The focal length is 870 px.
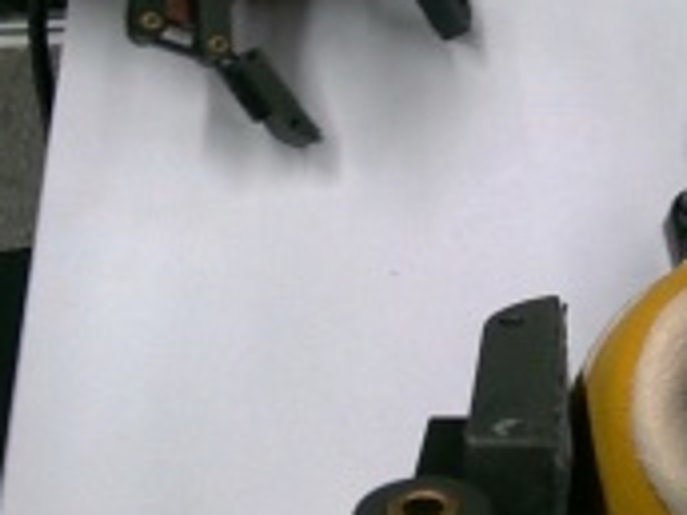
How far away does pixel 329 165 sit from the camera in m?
0.347

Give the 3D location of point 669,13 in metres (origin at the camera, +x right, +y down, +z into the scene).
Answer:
(0.142, -0.108, 0.367)

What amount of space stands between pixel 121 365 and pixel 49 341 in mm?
27

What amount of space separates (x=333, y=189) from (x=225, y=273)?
2.01 inches

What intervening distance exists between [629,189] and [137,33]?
0.183 meters

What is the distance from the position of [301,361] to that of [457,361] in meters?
0.053

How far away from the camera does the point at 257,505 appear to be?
28.2 cm

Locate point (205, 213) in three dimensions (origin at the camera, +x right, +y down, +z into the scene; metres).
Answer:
(-0.048, -0.016, 0.342)

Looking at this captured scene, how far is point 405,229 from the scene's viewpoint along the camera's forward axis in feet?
1.076

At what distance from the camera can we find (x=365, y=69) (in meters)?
0.371

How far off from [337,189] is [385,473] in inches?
4.46

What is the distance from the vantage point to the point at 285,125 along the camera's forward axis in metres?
0.330

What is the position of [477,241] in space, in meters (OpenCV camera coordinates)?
(0.050, -0.006, 0.321)

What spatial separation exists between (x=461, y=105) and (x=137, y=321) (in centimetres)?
14.8

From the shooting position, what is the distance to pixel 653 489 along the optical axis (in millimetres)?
73

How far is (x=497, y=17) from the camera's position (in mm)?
377

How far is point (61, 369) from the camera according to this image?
0.316m

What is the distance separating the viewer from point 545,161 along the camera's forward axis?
33.5 centimetres
